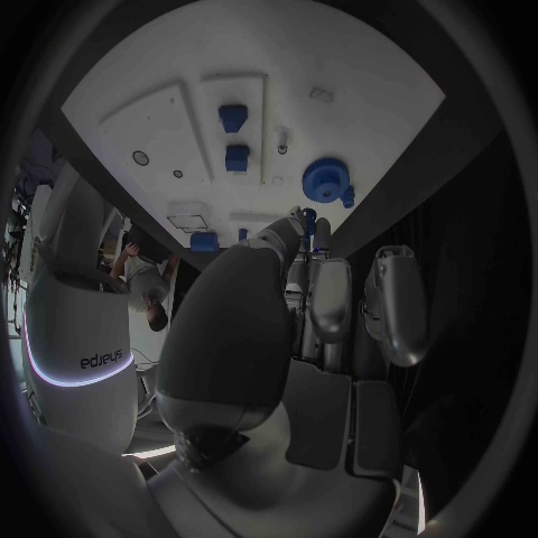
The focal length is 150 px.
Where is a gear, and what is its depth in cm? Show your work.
Position in the image: (325, 181)
Edges: (326, 158), (326, 202)
Size in the image = 202 - 158 = 44 px
Real size ≈ 4.7 cm
Distance from the camera = focal length * real size / size in the image = 150 * 4.7 / 44 = 16.0 cm
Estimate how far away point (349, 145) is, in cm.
12.9
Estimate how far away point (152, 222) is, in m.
0.27
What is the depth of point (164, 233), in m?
0.33
